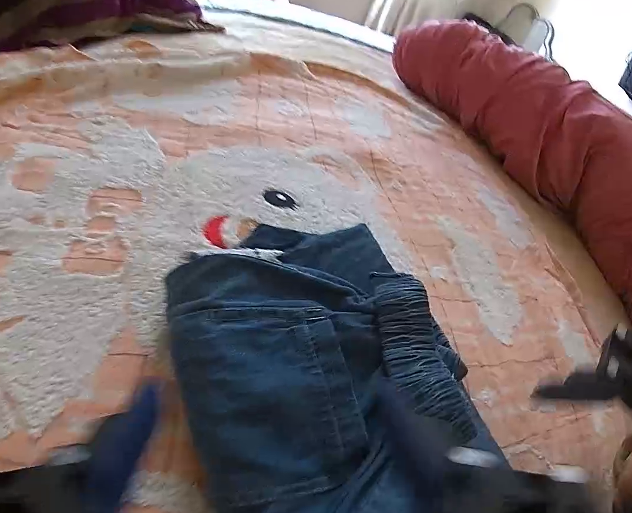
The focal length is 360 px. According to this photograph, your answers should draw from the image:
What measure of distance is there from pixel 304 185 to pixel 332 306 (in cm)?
19.5

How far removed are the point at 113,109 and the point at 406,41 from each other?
74.0 centimetres

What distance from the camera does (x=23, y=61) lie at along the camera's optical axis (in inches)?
13.34

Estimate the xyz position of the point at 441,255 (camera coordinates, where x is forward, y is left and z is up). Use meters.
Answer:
(0.380, -0.138, 0.004)

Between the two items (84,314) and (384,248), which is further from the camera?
(384,248)

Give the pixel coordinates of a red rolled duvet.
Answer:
(567, 152)

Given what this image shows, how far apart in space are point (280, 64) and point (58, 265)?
532 mm

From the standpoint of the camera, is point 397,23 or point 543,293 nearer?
point 543,293

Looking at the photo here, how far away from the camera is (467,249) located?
1.333 feet

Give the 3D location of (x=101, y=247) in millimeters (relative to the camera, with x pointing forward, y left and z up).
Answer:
(235, 158, 10)

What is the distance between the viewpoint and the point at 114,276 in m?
0.222

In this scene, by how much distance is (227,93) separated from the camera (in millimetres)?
477

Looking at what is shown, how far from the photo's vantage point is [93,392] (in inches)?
6.37

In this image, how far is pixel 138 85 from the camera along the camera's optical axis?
1.356 ft

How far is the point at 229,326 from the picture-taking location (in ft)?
0.595

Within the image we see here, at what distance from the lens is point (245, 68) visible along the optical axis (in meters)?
0.536

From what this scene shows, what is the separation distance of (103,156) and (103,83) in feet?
0.553

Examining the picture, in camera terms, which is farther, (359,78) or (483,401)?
(359,78)
